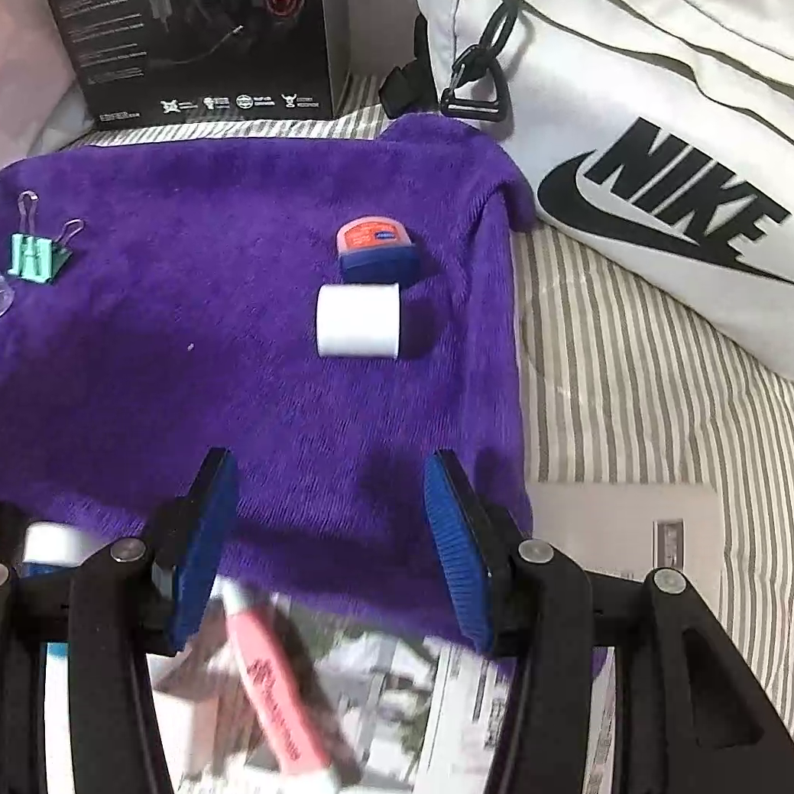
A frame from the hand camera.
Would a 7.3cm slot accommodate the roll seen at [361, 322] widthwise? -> yes
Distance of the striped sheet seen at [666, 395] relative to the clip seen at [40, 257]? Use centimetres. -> about 33.7cm
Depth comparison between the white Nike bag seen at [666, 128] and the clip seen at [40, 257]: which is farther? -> the clip
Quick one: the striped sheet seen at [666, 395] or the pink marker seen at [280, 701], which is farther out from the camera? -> the striped sheet
